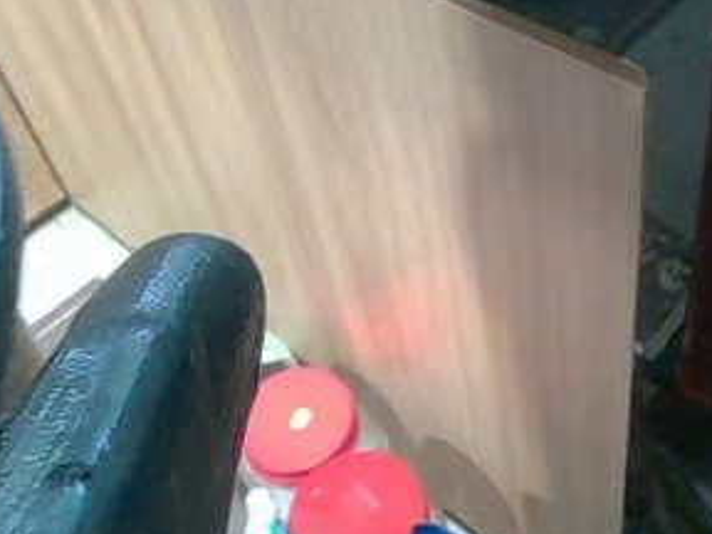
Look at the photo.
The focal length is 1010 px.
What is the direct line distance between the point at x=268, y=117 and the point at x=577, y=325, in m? Estimated: 0.286 meters.
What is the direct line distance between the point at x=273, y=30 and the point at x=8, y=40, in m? Estimated: 0.602 meters.
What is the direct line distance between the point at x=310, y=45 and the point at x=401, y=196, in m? Estimated: 0.112 meters.
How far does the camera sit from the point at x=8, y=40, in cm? Estimated at 112.9 centimeters.
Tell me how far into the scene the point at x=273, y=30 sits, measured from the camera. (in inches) I'd estimate 25.0 inches.
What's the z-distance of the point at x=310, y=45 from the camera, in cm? Looks like 60.7 centimeters.
